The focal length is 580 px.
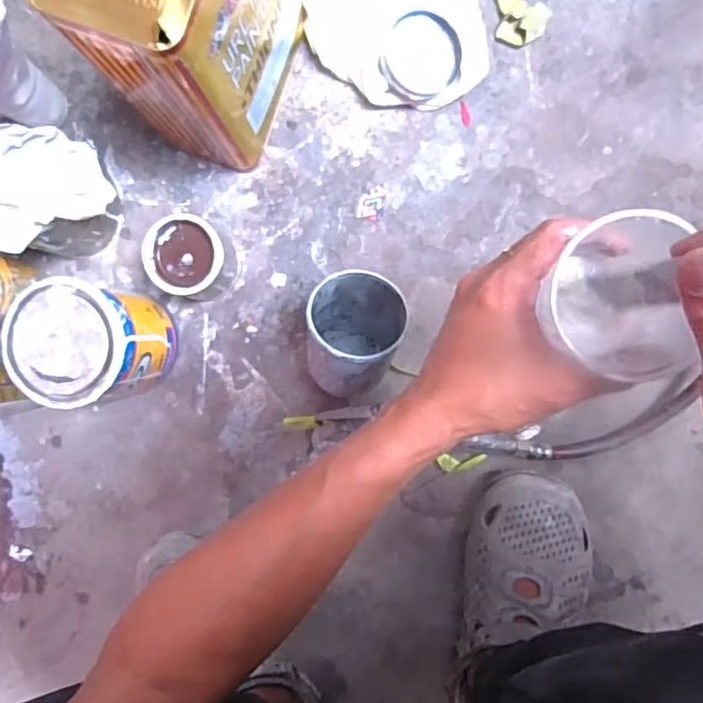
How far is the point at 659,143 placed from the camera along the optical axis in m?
0.571

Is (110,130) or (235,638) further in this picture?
(110,130)

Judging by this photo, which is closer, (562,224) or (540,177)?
(562,224)

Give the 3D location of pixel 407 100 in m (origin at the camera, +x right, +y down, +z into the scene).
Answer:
(0.051, -0.237, 0.564)

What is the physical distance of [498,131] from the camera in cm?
57.5

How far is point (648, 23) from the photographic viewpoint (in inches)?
22.46

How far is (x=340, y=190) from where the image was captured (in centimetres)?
58.5

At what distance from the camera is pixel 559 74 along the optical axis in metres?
0.573

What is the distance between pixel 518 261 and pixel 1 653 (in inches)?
27.26

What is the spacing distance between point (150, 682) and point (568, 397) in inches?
9.92

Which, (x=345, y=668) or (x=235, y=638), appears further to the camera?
(x=345, y=668)

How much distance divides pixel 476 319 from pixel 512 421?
0.057 meters

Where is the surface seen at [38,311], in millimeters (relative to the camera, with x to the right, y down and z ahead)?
(-262, -32, 466)

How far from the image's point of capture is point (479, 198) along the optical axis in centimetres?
57.9

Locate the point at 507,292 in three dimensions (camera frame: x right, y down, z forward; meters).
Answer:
(0.077, -0.029, 0.298)

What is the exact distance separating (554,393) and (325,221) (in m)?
0.349

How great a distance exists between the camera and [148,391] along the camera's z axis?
595 millimetres

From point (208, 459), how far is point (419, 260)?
29.7 centimetres

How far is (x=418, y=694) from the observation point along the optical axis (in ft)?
1.917

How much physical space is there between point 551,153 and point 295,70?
0.863ft

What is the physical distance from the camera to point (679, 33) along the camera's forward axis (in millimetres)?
569
